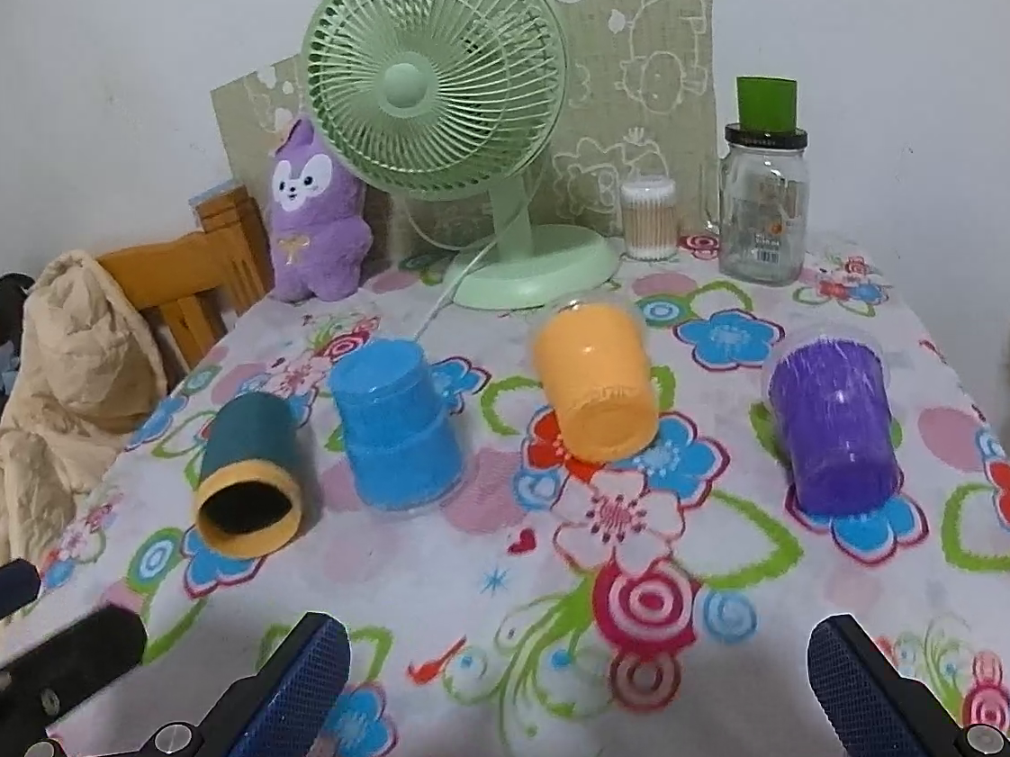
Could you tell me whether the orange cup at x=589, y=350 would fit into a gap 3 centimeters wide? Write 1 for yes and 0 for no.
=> 0
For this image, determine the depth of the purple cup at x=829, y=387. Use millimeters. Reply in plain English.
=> The estimated depth of the purple cup at x=829, y=387 from the camera is 253 millimeters.
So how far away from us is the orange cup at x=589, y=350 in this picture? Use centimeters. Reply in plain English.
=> The camera is separated from the orange cup at x=589, y=350 by 29.6 centimeters.
